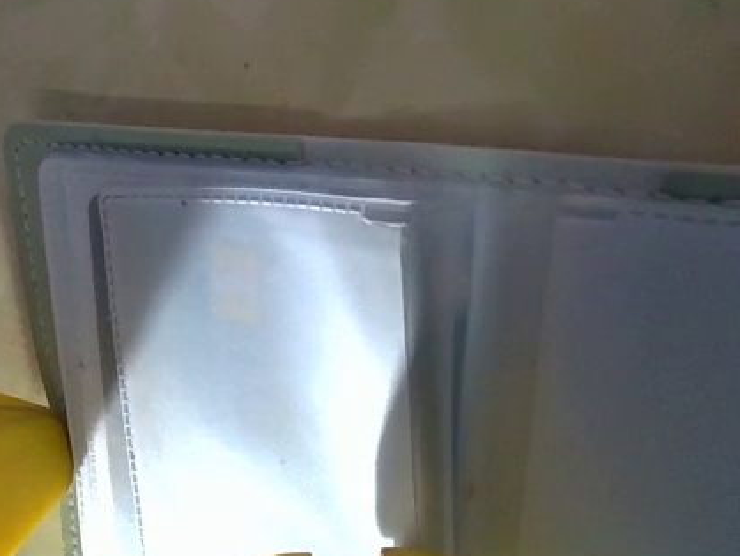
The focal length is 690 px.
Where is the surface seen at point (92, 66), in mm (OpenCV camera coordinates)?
(-45, -34, 111)

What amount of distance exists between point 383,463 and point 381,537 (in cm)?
1.3

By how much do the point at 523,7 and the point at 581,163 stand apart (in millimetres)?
18

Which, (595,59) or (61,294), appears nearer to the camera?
(595,59)

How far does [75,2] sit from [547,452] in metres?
0.099

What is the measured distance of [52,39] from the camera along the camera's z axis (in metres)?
0.114

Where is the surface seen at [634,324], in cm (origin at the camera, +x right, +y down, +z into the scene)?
(2.9, 0.5, 7.6)

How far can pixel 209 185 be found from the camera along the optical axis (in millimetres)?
101

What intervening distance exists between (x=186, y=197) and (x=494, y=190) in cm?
4.7

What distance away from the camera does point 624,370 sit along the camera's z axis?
3.07 inches

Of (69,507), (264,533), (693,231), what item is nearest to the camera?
(693,231)

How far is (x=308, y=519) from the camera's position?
0.105 m

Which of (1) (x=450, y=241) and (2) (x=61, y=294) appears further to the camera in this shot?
(2) (x=61, y=294)

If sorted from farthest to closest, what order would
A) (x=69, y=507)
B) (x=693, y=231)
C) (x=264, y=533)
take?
(x=69, y=507), (x=264, y=533), (x=693, y=231)

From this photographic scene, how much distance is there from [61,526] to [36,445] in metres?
0.035

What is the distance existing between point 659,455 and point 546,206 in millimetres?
31

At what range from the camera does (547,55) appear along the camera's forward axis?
7.8cm

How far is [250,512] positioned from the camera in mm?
111

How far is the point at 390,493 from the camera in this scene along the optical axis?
0.316ft

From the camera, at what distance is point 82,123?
0.115 meters

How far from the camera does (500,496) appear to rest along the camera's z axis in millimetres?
89

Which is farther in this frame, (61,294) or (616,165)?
(61,294)

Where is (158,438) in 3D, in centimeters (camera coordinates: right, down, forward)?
(-3.7, 2.8, 11.8)
